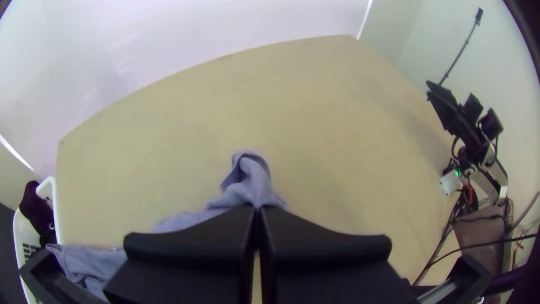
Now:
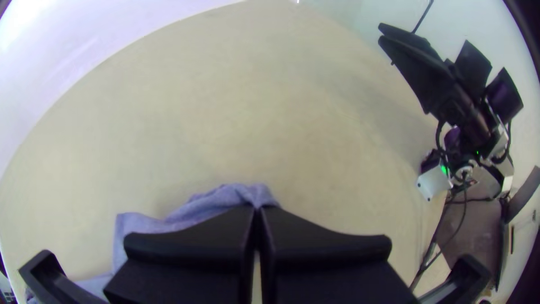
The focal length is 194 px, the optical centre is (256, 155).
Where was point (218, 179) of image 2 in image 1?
[341, 154]
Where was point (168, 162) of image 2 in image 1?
[310, 140]
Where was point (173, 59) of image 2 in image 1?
[296, 74]
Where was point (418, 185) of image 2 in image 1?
[440, 183]
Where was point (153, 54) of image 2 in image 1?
[277, 65]
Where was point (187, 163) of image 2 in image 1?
[322, 142]
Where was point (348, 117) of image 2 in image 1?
[402, 135]
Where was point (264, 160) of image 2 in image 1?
[363, 149]
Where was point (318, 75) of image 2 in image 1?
[386, 106]
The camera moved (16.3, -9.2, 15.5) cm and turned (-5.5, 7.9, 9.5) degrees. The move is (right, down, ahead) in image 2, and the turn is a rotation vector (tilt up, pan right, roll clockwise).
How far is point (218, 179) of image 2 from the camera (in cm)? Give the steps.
In image 1: (341, 154)
Lens distortion: too large to triangulate
Depth ≈ 23.7 cm
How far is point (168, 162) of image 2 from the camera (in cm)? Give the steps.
In image 1: (310, 140)
Lens distortion: too large to triangulate
Depth ≈ 23.8 cm
